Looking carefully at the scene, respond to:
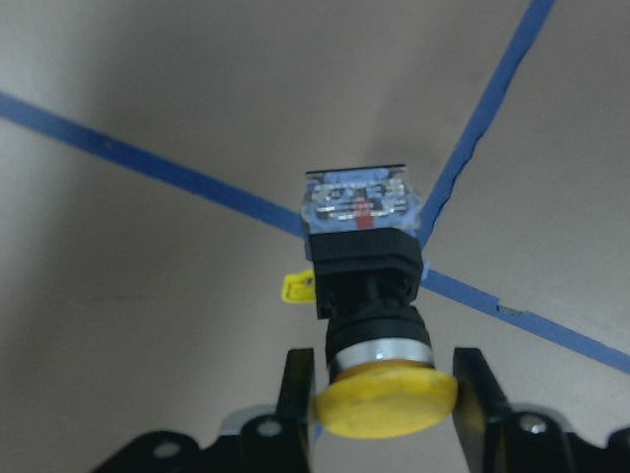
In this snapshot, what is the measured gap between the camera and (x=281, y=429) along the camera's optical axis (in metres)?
0.11

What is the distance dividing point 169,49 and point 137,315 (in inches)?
4.83

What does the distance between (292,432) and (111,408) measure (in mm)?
200

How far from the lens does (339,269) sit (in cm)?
15.5

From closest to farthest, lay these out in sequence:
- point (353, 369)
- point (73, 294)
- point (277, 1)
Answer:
point (353, 369) < point (277, 1) < point (73, 294)

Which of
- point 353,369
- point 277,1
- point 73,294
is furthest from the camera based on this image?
point 73,294

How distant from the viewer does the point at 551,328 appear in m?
0.28

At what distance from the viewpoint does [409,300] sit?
16.6cm

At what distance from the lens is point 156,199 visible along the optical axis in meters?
0.26

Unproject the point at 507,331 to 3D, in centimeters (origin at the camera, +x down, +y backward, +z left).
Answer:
(4.9, -28.2, -9.8)

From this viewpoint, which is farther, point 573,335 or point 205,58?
point 573,335

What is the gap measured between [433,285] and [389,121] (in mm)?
83

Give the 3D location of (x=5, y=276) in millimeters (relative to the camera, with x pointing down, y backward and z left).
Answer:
(19, -265, 142)

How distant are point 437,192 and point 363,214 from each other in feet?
0.36

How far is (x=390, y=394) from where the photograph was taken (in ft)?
0.44

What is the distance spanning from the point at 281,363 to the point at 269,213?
0.08 meters

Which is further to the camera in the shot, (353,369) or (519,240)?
(519,240)

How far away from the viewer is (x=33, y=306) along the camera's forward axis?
26.8 cm

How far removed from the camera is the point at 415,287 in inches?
6.49

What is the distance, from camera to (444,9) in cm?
25.1

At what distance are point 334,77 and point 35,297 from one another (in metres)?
0.17

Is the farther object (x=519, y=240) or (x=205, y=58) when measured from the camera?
(x=519, y=240)

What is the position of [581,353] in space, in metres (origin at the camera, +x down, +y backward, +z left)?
(0.062, -0.287, -0.140)
